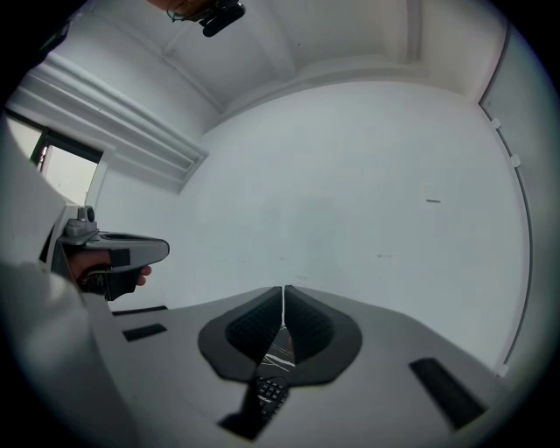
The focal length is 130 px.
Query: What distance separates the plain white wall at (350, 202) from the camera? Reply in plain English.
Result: 23.4 inches from the camera.
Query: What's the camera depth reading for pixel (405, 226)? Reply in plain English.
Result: The camera is 18.3 inches from pixel (405, 226).
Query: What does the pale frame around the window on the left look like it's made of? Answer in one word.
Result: Metal
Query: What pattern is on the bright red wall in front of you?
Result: The wall is plain white, not red.
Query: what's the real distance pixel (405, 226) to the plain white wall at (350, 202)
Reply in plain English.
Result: It comes to 11.1 inches.
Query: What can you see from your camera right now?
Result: A wide fisheye view shows black gripper jaws over a pale surface with a dark, button-covered object between them, a hand holding a grey and black device on the left, and a mostly bare white room behind.
